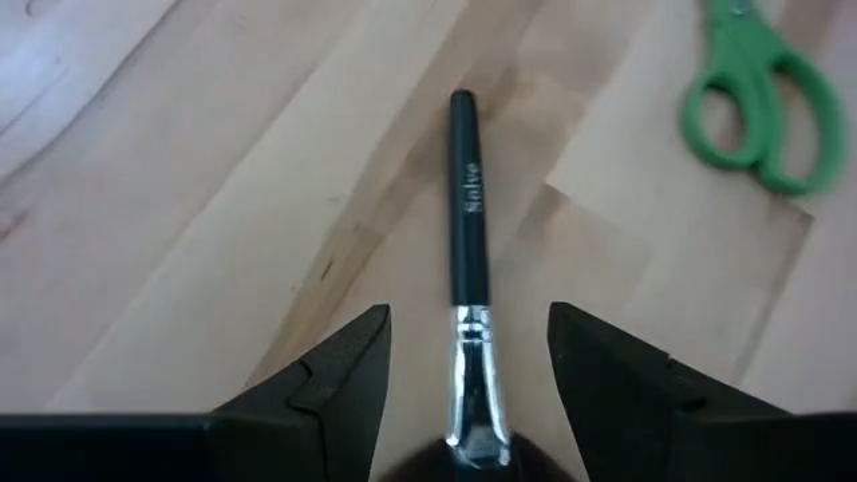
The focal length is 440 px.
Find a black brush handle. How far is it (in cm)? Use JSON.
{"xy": [469, 243], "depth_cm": 13.5}
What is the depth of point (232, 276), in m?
0.135
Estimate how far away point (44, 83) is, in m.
0.144
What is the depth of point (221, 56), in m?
0.150
